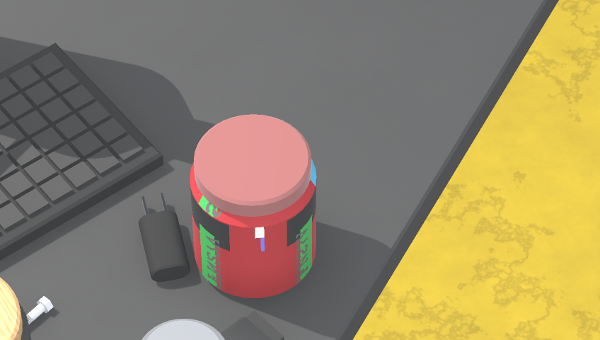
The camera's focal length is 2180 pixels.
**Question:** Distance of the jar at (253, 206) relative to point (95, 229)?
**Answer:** ~0.16 metres.

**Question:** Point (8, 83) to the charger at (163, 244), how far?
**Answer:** ~0.18 metres.

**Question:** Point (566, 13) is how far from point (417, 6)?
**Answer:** ~1.10 metres.

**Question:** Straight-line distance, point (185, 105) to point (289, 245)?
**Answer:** ~0.19 metres.

